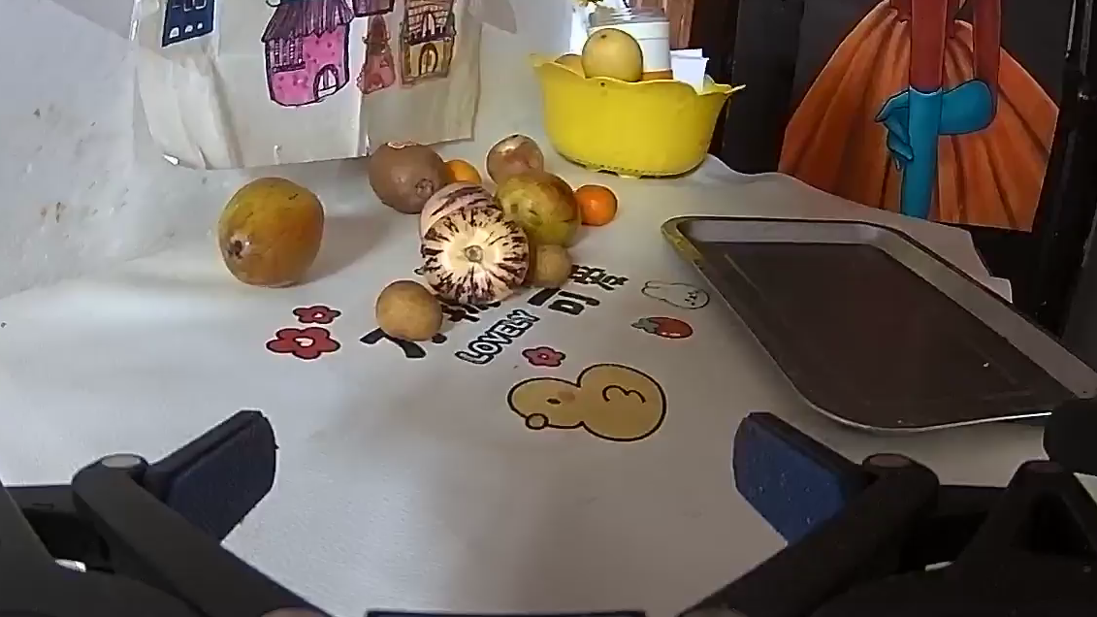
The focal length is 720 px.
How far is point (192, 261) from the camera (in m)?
0.37
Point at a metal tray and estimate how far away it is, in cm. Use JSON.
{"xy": [877, 319], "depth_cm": 38.5}
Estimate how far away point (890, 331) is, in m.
0.37
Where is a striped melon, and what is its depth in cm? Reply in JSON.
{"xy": [474, 256], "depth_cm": 34.3}
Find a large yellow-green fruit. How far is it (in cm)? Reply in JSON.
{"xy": [271, 232], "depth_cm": 32.4}
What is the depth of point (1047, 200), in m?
1.07
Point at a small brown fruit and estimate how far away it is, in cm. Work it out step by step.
Location: (408, 309)
Edge pixels: (374, 310), (443, 310)
Apparent span = 443 - 374 = 69 px
Physical span ~ 3.0 cm
Depth = focal length * physical span / apparent span = 720 * 3.0 / 69 = 31.3 cm
